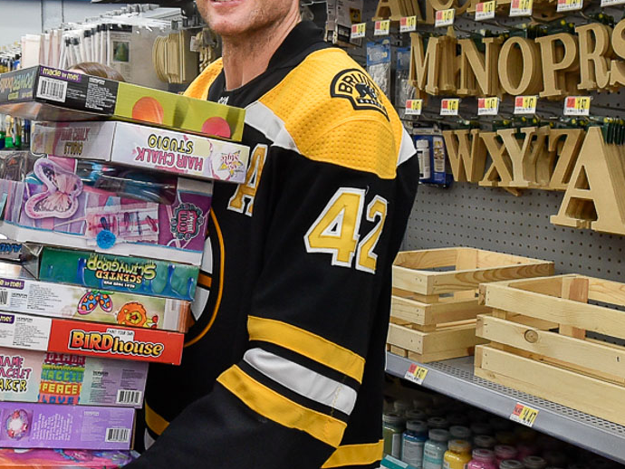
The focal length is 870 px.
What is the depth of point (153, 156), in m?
1.271
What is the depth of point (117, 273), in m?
1.308
